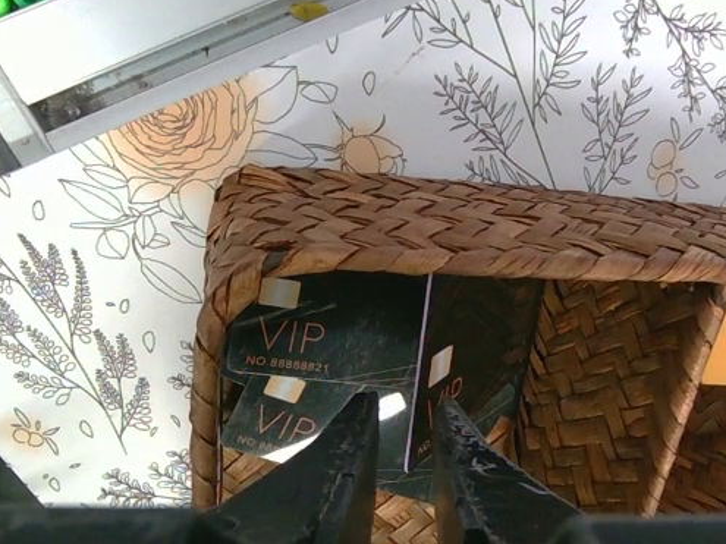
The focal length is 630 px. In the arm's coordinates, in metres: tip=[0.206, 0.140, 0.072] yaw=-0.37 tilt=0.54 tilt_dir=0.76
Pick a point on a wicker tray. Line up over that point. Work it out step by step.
Wicker tray: at (649, 445)
Going straight down, the gripper lands at: (367, 334)
Gap right in the picture ≈ 0.061 m
Gap up in the picture ≈ -0.013 m
Picture right, in the arm's axes = (cos(yaw), sin(yaw)) = (cos(-0.37), sin(-0.37)) = (0.932, -0.362)
Picture up, in the arm's axes = (-sin(yaw), cos(yaw)) = (0.362, 0.932)
Move = gap right · picture right + gap up · picture up = 0.061 · (0.932, -0.362) + (-0.013) · (0.362, 0.932) = (0.052, -0.034) m
New position = tip + move = (0.206, 0.140) + (0.052, -0.034) = (0.258, 0.106) m
Distance to move = √(0.052² + (-0.034)²) = 0.062 m
Lined up before the move (within 0.02 m)? 0.062 ≥ 0.02, so no
